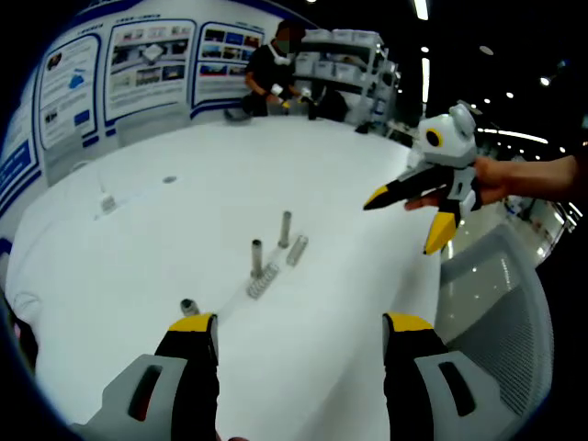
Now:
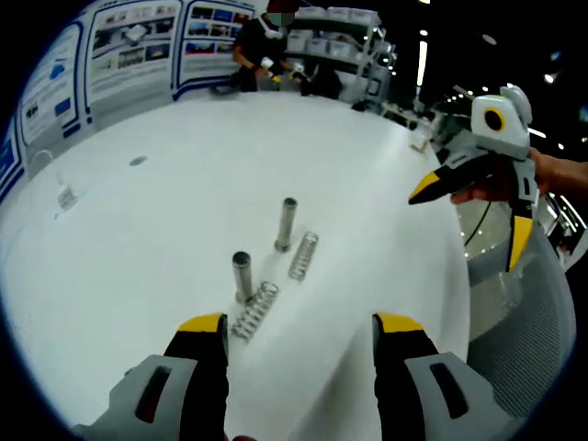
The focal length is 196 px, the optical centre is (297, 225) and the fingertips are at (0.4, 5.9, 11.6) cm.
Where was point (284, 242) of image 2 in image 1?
[284, 241]
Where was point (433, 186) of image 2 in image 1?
[382, 196]
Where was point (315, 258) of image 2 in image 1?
[305, 254]
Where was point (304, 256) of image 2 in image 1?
[297, 252]
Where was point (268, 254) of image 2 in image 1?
[273, 249]
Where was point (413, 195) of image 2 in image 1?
[367, 203]
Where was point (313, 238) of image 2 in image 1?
[304, 240]
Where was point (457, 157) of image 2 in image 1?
[408, 172]
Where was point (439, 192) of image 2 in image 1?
[388, 201]
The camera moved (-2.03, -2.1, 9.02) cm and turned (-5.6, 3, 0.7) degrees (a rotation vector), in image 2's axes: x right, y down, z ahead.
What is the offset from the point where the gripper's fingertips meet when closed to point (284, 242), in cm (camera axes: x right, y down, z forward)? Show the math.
In image 1: (284, 241)
Lens distortion: small
With the camera's turn undone = (284, 241) rotated by (5.6, -3, -0.7) degrees = (274, 222)
Disparity in y = 222 - 242 = -20 px
Pixels from centre = 222 - 225 = -3 px
Depth = (focal length * move down - pixels from centre * move ahead) / disparity = (196 * (-2.1) - (-3) * 9.02) / (-20) = (-411.6 - (-27.06)) / (-20) = -384.54 / (-20) = 19.2 cm
Right of the camera = (x - centre x) * depth / focal length = (284 - 297) * 19.2 / 196 = -1.3 cm
Down from the camera = (y - centre y) * depth / focal length = (242 - 225) * 19.2 / 196 = 1.7 cm
Offset = (right, down, depth) - fingertips = (-1.3, 1.7, 19.2) - (0.4, 5.9, 11.6) = (-1.7, -4.2, 7.6) cm
Between the fingers? no
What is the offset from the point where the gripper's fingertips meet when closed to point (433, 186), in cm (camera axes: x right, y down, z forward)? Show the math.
In image 1: (382, 196)
Lens distortion: too large to triangulate
Depth ~ 17.4 cm
Right of the camera ~ 15.0 cm
Down from the camera ~ -4.3 cm
Offset = (right, down, depth) - fingertips = (15.0, -4.3, 17.4) - (0.4, 5.9, 11.6) = (14.6, -10.2, 5.8) cm
Between the fingers? no
